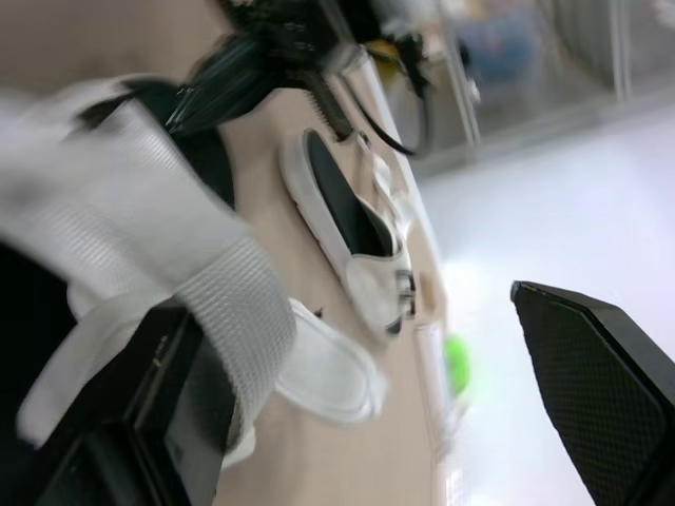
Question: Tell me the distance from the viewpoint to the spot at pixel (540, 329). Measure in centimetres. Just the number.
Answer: 9.0

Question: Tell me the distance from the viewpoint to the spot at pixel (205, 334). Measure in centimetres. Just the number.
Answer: 7.1

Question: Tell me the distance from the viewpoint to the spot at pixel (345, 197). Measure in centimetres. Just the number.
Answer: 37.9

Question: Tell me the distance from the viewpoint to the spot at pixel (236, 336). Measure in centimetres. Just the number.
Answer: 7.8

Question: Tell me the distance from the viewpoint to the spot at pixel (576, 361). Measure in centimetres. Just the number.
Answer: 7.6

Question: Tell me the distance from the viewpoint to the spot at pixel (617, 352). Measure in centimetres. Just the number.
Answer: 6.6

